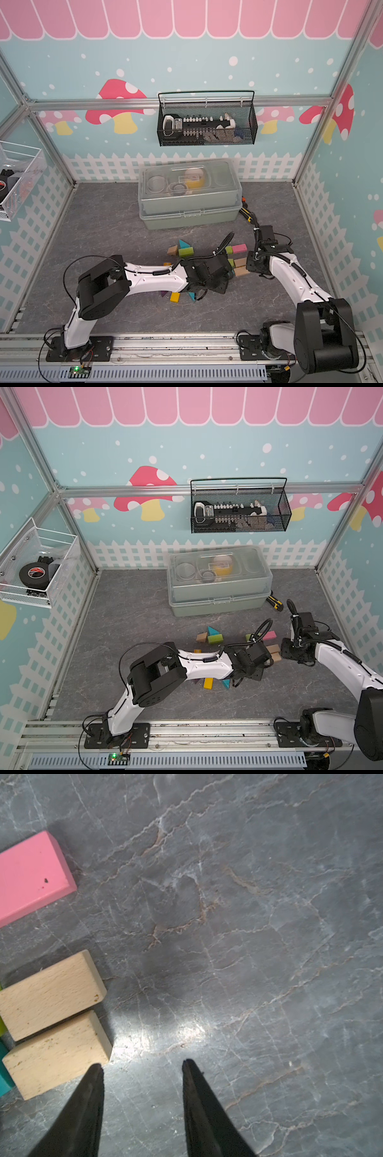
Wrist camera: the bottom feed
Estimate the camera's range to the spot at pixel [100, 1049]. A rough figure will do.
12 cm
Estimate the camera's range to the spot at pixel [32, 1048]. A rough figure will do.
11 cm
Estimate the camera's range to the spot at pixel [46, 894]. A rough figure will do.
10 cm
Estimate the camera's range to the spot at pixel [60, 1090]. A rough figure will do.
13 cm
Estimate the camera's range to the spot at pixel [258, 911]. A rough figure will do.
14 cm
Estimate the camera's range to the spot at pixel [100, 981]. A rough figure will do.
12 cm
